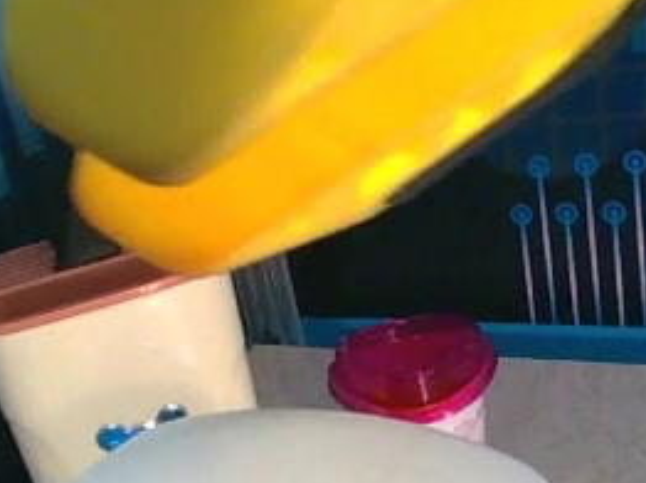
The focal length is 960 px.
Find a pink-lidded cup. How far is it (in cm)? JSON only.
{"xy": [412, 368], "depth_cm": 52.3}
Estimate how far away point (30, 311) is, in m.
0.459
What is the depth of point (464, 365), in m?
0.524
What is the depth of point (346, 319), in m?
0.907
